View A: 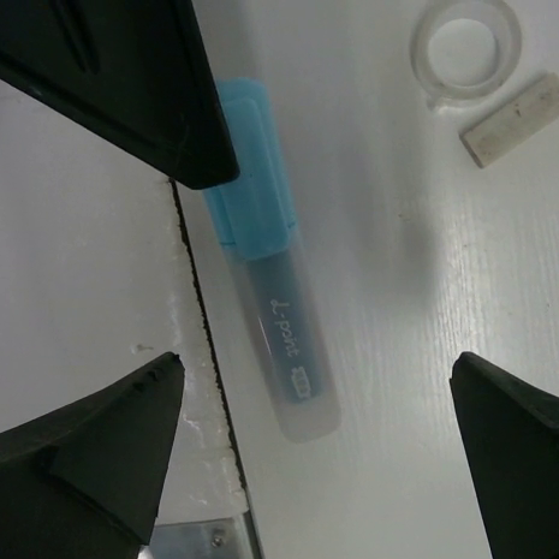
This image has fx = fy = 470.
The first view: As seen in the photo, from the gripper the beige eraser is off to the right.
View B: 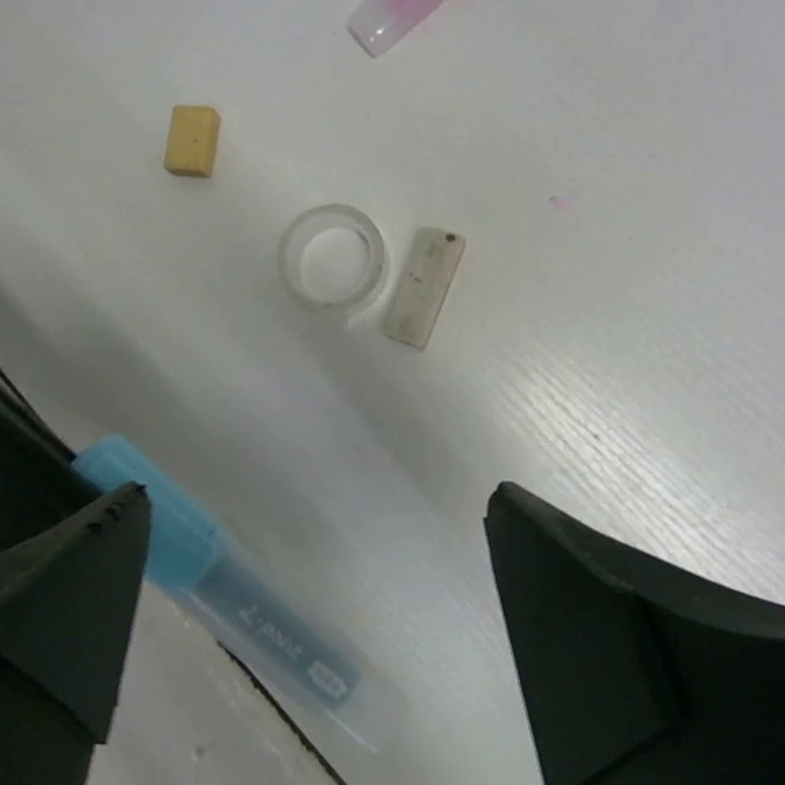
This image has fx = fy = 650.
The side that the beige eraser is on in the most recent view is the left.
